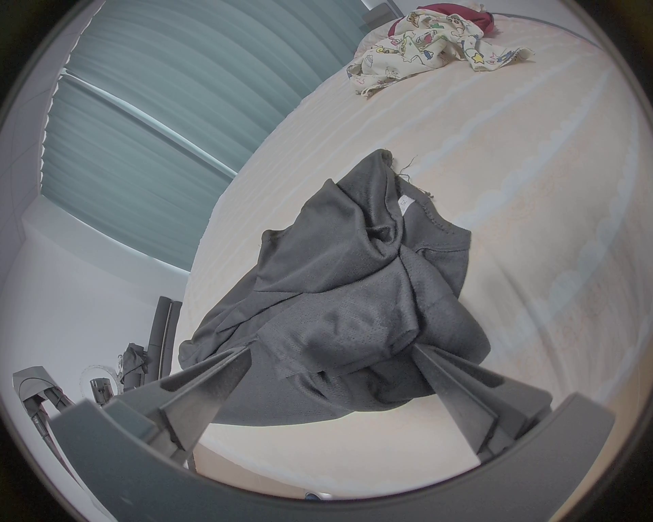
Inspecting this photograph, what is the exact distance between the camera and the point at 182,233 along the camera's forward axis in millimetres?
1688

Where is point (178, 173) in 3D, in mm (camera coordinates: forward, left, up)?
(1210, 1351, 802)

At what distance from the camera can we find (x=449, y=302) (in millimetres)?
83

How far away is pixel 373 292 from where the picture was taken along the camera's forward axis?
107mm

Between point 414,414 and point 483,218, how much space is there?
5.39 inches

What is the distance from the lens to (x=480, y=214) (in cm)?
9.8

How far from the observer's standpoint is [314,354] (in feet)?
0.36

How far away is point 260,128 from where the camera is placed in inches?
45.99

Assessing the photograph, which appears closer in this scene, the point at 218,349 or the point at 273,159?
the point at 218,349

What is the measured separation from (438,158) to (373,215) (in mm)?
94

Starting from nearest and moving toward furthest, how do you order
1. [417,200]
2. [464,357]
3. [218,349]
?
[464,357] → [417,200] → [218,349]

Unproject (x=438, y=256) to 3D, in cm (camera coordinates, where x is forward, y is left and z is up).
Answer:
(10.4, -7.3, 0.3)

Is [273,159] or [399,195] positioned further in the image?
[273,159]

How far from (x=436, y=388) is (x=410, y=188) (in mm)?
145

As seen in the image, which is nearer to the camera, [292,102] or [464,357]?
[464,357]

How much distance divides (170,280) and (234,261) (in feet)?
7.54

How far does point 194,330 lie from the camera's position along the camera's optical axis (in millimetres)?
423

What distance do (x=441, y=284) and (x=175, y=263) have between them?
9.324ft

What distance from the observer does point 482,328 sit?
0.246ft

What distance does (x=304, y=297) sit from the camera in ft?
0.53

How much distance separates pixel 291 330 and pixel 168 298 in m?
2.48

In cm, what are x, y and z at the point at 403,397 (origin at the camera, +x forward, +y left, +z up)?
(7.8, -4.2, -7.5)

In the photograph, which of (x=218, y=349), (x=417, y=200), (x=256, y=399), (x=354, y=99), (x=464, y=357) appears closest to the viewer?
(x=464, y=357)
